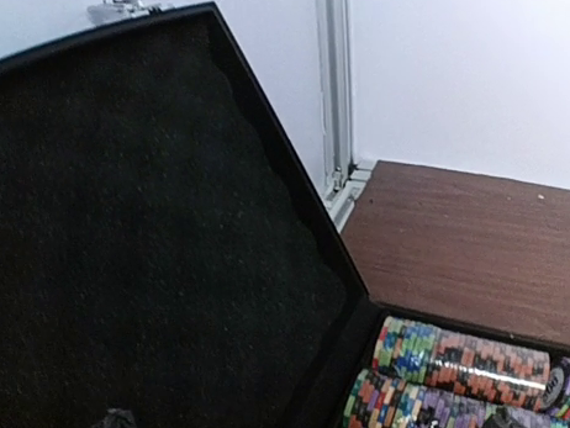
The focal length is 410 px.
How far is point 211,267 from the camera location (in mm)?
185

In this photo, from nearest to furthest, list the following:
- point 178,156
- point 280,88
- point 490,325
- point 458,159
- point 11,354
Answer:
1. point 11,354
2. point 178,156
3. point 490,325
4. point 280,88
5. point 458,159

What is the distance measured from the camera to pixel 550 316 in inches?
10.37

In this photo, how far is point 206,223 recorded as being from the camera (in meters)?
0.19

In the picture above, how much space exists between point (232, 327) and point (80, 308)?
0.247ft

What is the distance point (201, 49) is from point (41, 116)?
0.10m

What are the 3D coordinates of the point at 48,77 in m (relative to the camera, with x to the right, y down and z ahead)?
(-0.089, -0.052, 0.133)

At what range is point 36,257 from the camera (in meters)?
0.12

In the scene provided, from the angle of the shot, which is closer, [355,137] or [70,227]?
[70,227]

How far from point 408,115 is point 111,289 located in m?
0.43

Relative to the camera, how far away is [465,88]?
1.416ft

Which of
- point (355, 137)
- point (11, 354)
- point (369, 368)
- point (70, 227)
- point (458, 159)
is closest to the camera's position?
point (11, 354)

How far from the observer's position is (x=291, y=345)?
0.21 m

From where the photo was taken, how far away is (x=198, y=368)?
6.60 inches

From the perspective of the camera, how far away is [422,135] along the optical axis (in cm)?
48.6

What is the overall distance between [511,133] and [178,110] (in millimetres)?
403

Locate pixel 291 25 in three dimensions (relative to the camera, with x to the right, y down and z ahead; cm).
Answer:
(0.5, -18.8, 38.4)

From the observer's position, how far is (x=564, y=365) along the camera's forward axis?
0.598ft

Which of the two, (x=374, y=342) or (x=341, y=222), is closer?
(x=374, y=342)

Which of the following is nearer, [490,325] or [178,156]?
[178,156]

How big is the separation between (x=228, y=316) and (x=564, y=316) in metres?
0.25

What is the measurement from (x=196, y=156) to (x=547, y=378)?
0.702 ft

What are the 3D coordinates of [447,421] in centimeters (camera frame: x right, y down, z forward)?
(7.7, 9.8, 17.0)
